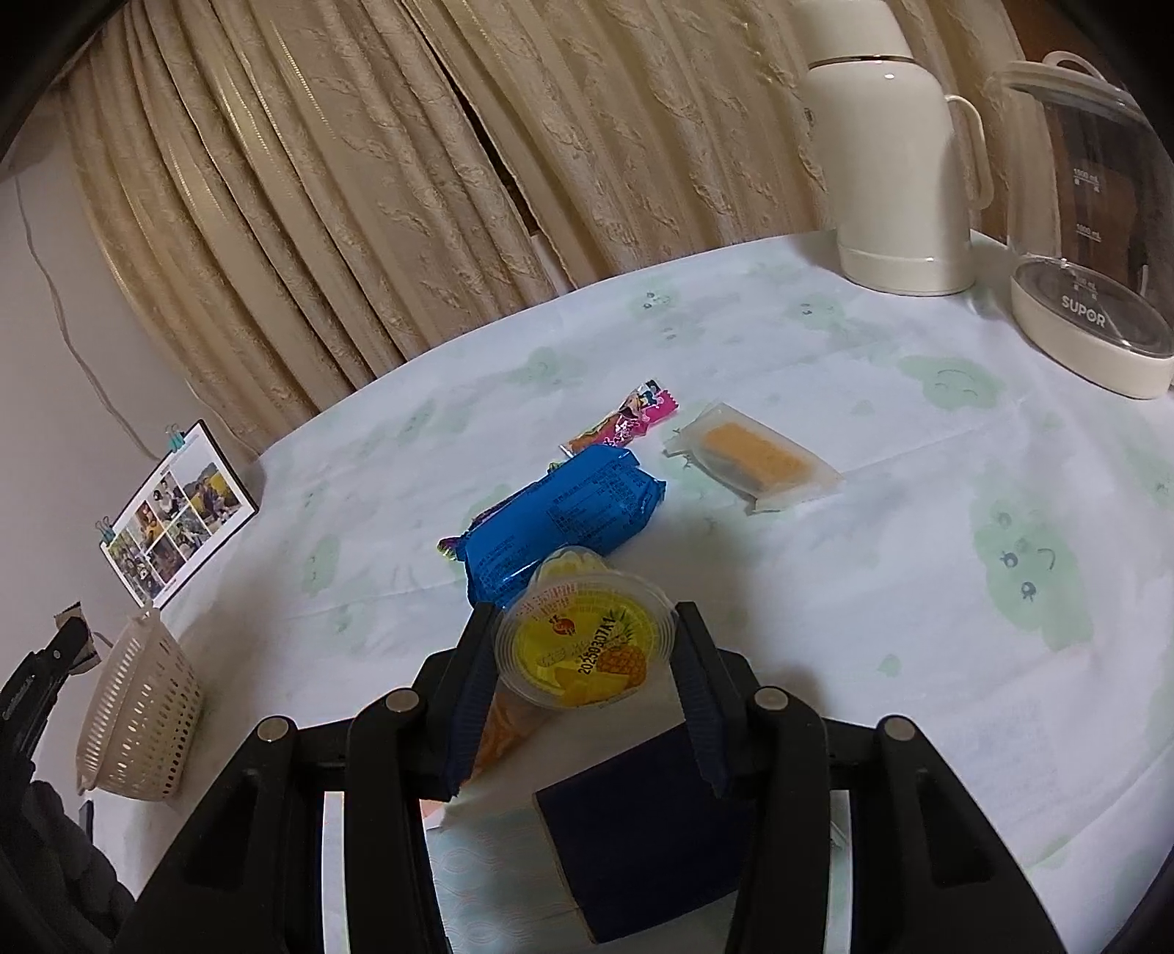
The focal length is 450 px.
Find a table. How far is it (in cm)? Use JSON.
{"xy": [844, 588], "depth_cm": 13.6}
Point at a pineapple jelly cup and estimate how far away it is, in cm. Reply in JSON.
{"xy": [584, 646], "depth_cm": 11.0}
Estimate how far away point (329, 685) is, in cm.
19.8
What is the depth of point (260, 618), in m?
0.28
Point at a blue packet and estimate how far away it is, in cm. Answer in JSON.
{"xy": [562, 514], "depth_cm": 19.1}
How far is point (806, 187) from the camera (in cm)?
60.5
